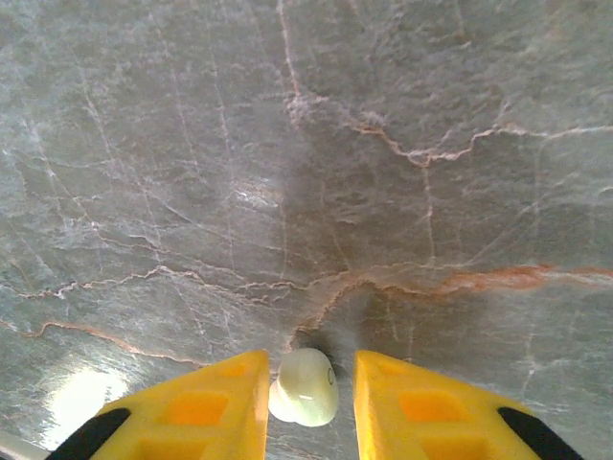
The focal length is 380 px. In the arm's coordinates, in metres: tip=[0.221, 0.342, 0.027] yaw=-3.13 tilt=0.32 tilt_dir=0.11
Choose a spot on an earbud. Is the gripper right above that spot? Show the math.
Earbud: at (303, 397)
Spot straight below the gripper: (311, 367)
Error right in the image ≈ -0.001 m
Error up in the image ≈ -0.006 m
Image right, in the arm's axes = (cos(yaw), sin(yaw)) = (cos(-3.13), sin(-3.13)) = (-1.000, -0.012)
Image up, in the arm's axes = (-sin(yaw), cos(yaw)) = (0.012, -1.000)
Move = error right * image right + error up * image up = -0.001 * (-1.000, -0.012) + (-0.006) * (0.012, -1.000) = (0.001, 0.006) m
Goal = tip + move = (0.221, 0.342) + (0.001, 0.006) = (0.222, 0.348) m
Length of the move = sqrt(0.001^2 + 0.006^2) = 0.006 m
Lined up (within 0.02 m)? 0.006 < 0.02, so yes
